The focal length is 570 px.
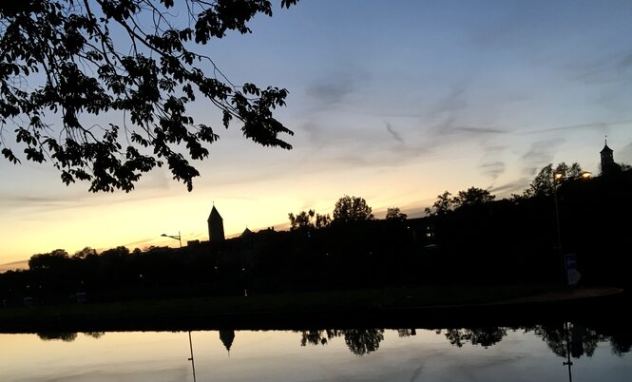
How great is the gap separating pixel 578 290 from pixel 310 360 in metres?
17.0

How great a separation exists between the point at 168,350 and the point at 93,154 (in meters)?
12.4

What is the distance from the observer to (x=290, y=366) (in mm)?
14656

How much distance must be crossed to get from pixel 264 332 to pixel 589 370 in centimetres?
1371

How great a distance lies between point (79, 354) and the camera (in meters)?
21.3

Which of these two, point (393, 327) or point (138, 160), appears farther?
point (393, 327)

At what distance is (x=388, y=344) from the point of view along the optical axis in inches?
667

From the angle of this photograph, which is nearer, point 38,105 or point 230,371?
point 38,105

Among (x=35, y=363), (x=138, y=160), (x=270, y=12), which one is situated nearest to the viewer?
(x=270, y=12)

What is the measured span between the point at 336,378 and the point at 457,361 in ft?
9.87

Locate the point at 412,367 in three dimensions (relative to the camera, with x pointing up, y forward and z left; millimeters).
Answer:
(-4112, 13188, -2261)

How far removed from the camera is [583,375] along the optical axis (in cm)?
1095

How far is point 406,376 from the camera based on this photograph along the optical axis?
12.2 m

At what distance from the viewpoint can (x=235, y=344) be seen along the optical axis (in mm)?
19703

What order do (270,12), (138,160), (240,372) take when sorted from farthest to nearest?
1. (240,372)
2. (138,160)
3. (270,12)

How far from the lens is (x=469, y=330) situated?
61.0 ft

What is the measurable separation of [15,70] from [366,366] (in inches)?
390

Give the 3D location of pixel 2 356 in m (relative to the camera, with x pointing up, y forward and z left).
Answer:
(-7.04, 23.98, 13.30)

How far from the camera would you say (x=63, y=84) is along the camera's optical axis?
830 cm

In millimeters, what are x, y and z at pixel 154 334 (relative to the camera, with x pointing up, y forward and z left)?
(-6530, 25641, 7327)

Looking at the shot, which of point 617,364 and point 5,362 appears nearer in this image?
point 617,364

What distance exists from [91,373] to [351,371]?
27.3 feet

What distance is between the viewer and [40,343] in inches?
1090
